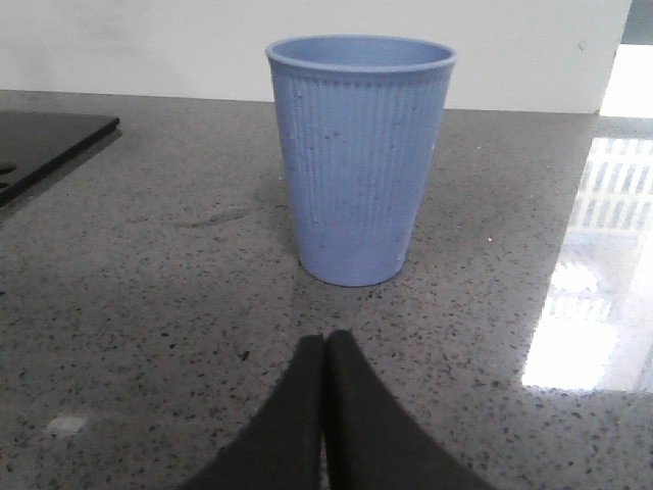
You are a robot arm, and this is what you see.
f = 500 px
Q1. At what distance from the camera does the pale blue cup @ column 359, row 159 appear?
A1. about 0.206 meters

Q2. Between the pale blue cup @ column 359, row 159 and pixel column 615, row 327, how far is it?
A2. about 0.140 meters

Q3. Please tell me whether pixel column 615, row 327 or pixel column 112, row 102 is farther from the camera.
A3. pixel column 112, row 102

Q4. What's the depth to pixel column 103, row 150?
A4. about 0.413 meters

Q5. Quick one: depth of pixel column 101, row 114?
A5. about 0.490 meters

